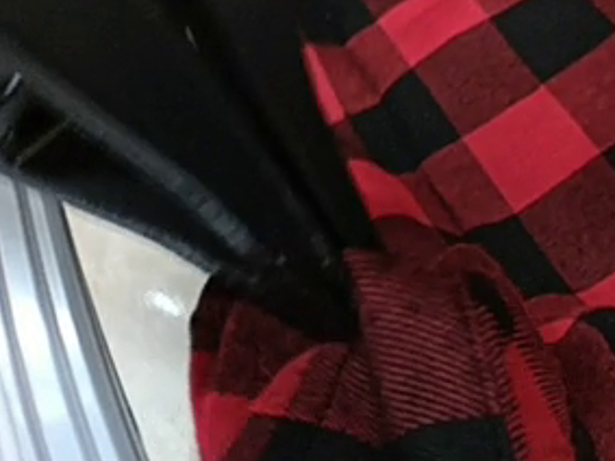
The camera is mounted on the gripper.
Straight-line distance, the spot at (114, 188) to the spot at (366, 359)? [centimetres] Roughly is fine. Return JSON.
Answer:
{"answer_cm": 4}
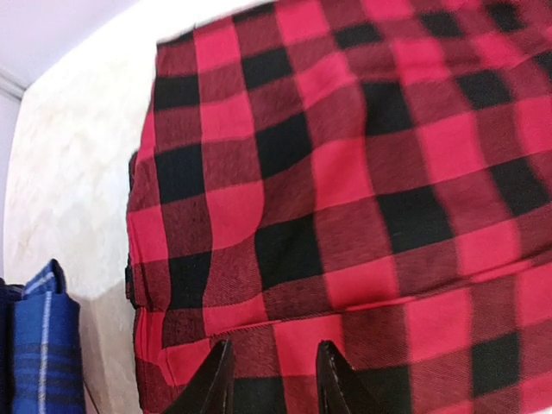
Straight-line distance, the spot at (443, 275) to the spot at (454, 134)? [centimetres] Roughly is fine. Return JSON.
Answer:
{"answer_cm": 9}
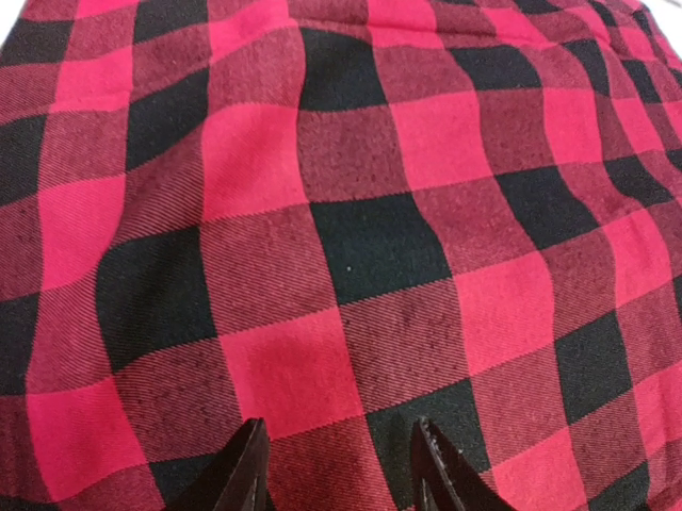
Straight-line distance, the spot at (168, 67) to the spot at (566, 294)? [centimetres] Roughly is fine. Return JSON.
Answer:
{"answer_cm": 20}
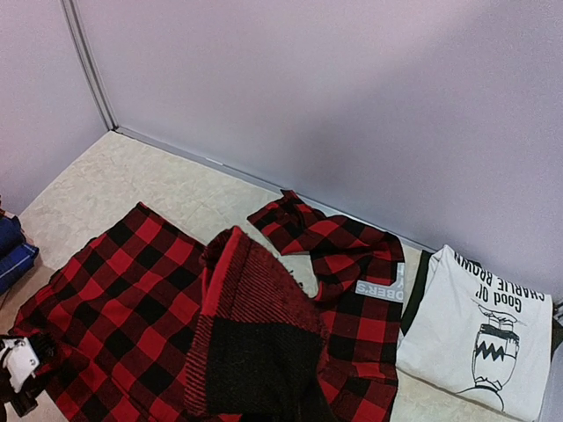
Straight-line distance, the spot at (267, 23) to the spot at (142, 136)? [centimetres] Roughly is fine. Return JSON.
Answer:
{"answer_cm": 49}
